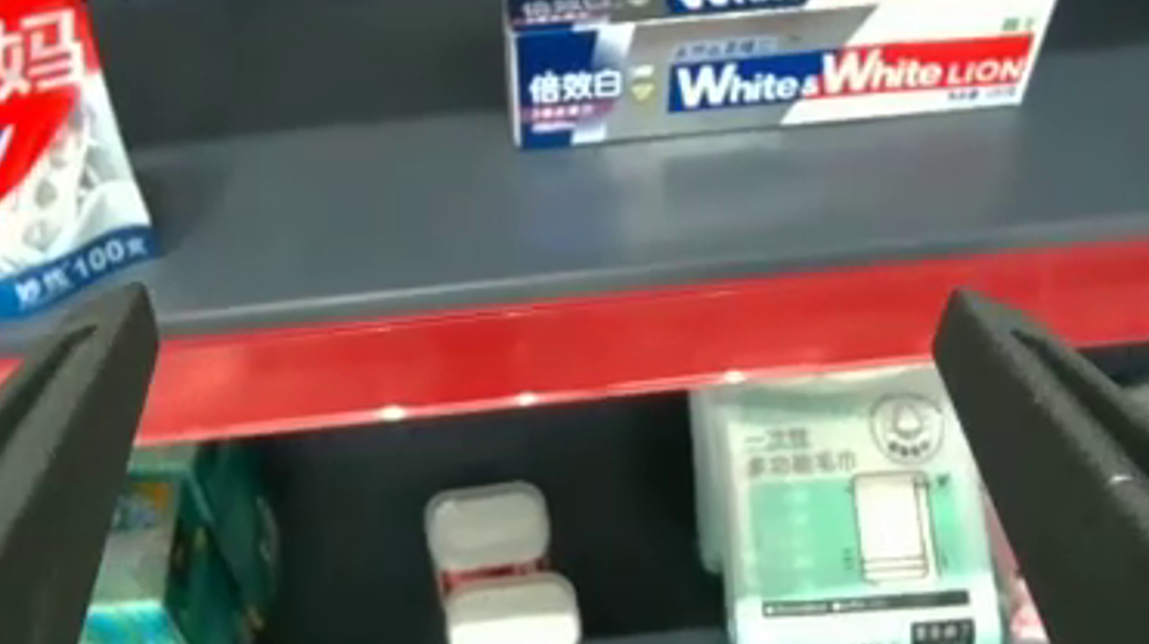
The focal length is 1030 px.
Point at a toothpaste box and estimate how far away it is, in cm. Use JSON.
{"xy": [871, 38], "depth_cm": 42.3}
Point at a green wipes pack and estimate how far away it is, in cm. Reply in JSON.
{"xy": [859, 561], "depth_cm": 68.2}
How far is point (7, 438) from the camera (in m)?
0.10
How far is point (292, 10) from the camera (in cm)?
59.0
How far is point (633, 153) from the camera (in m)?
0.44
